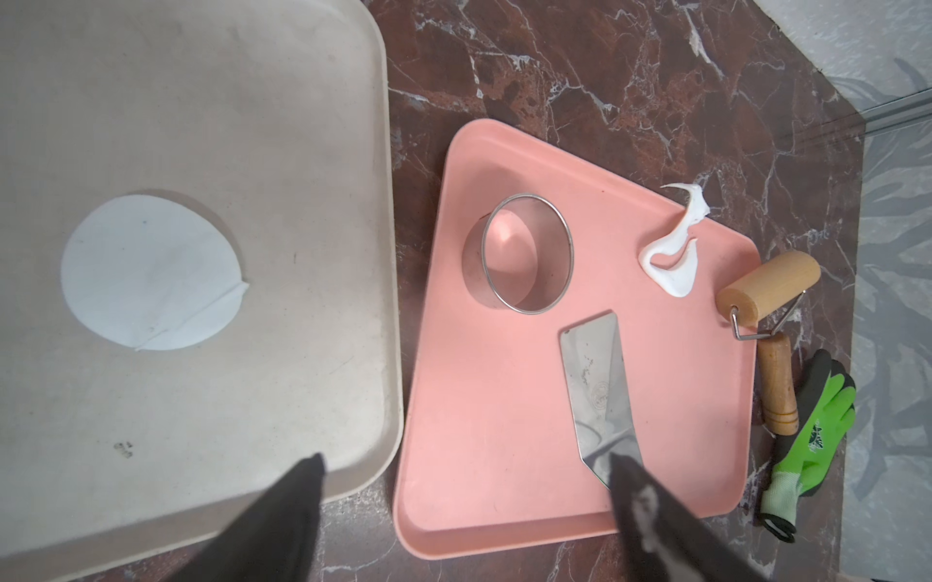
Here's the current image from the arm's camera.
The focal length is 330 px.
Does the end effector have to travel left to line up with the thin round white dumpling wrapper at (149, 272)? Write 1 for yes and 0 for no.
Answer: 1
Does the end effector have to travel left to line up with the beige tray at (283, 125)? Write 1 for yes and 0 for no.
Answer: 1
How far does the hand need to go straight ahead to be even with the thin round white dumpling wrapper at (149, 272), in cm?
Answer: 7.9 centimeters.
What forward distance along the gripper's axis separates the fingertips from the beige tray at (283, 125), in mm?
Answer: 136 millimeters.
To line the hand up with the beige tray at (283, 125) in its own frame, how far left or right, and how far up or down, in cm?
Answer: 9.9 centimeters left and 8.3 centimeters up.
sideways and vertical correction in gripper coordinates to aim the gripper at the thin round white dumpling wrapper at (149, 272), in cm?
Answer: 14.9 centimeters left and 2.5 centimeters up.
